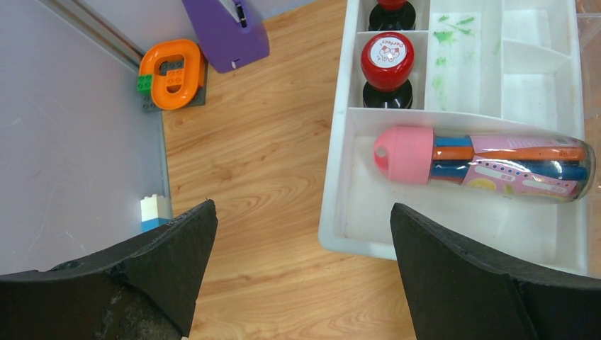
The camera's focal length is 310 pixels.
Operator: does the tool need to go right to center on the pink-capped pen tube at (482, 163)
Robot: Yes.
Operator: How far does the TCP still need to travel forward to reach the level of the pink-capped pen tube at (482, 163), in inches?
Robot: Approx. 2.0 inches.
